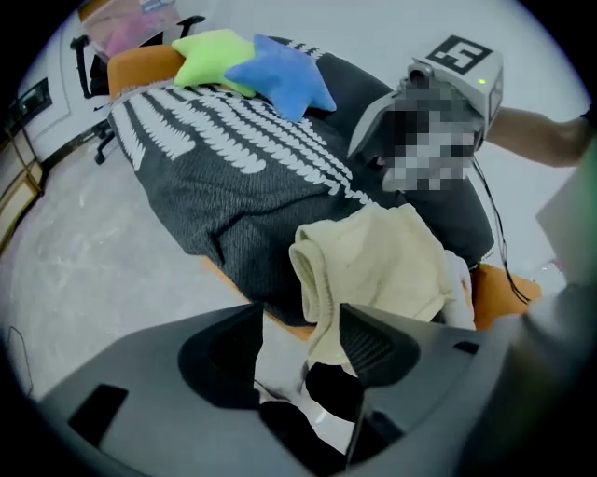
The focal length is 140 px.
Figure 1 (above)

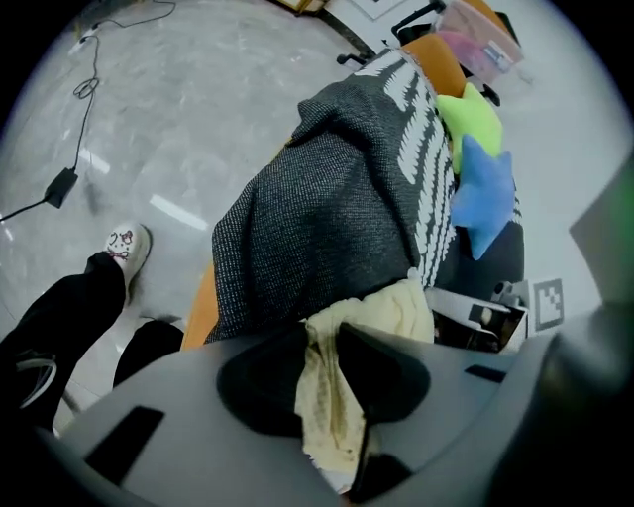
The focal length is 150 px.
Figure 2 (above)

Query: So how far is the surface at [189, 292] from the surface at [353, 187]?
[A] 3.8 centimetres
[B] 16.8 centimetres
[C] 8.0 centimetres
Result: B
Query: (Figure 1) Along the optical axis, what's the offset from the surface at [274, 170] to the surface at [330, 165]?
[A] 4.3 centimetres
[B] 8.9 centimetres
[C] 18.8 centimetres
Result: B
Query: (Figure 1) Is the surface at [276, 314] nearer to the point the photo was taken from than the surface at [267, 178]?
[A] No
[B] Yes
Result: B
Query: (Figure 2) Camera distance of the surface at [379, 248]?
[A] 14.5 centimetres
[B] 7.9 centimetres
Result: A
